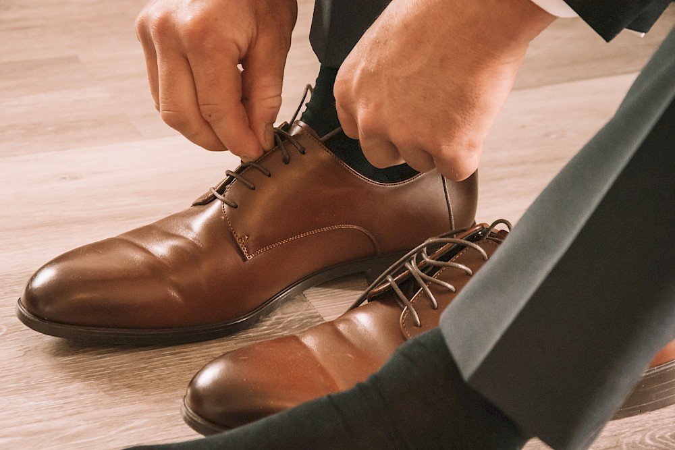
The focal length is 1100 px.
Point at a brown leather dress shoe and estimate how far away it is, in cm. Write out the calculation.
Position in the image: (243, 247)
Opposite edges: (20, 318), (476, 177)
Size in pixels = √((476 - 20)² + (318 - 177)²) = 477 px
Real size ≈ 28.0 cm
Distance from the camera = focal length · real size / size in pixels = 1100 · 28.0 / 477 = 64.6 cm
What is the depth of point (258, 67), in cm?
61.2
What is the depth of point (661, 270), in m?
0.42
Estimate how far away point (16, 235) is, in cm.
76.7
